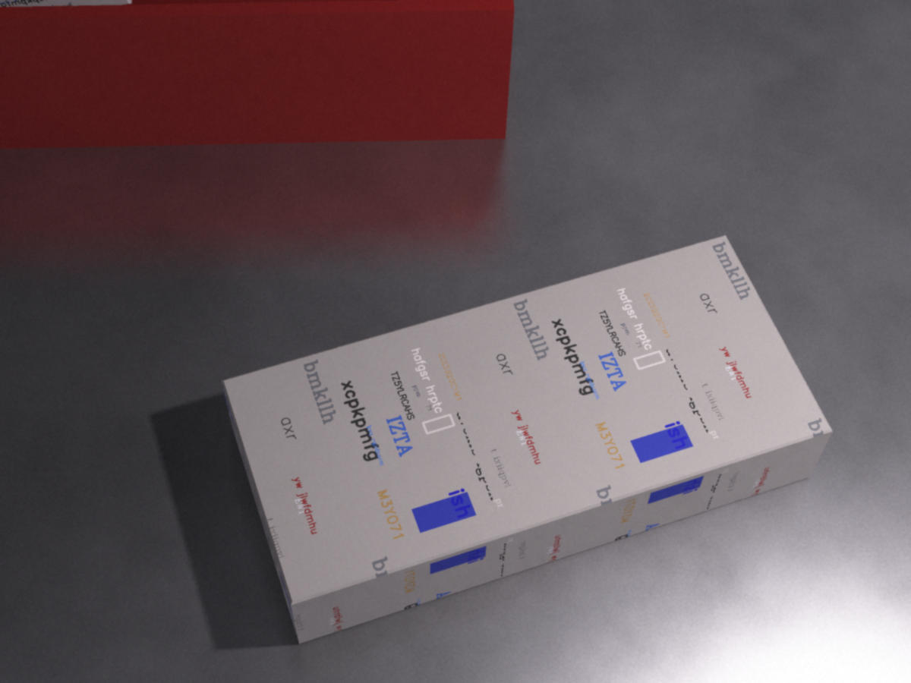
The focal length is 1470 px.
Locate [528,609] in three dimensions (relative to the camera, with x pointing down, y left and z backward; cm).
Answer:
(9.2, -2.5, -50.3)

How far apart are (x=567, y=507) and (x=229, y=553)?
0.120 m

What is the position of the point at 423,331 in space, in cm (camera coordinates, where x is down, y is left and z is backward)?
(-0.4, 1.1, -51.7)

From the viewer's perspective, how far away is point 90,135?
0.598 metres

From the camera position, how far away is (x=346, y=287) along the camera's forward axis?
570 mm

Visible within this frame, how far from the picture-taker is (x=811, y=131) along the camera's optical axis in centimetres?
61.4

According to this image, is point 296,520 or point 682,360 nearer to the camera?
point 296,520

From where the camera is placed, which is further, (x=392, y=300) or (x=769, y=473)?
(x=392, y=300)

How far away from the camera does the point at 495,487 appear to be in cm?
48.6

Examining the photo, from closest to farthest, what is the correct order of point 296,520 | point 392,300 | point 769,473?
point 296,520 → point 769,473 → point 392,300

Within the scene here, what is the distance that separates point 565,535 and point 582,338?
70 millimetres

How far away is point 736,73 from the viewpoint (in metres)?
0.630

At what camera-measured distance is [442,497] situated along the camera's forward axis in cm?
48.3

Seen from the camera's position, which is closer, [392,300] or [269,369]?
[269,369]

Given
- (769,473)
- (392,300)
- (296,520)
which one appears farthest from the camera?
(392,300)

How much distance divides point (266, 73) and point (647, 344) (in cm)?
18.3

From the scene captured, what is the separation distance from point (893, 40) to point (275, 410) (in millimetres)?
328

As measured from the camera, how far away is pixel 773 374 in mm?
510

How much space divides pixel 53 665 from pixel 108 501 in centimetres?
6.1

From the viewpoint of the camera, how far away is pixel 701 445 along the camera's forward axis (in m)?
0.495

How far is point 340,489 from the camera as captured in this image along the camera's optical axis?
19.07 inches

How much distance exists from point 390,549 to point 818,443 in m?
0.152

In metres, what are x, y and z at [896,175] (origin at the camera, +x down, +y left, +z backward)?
(-0.068, -0.181, -0.603)
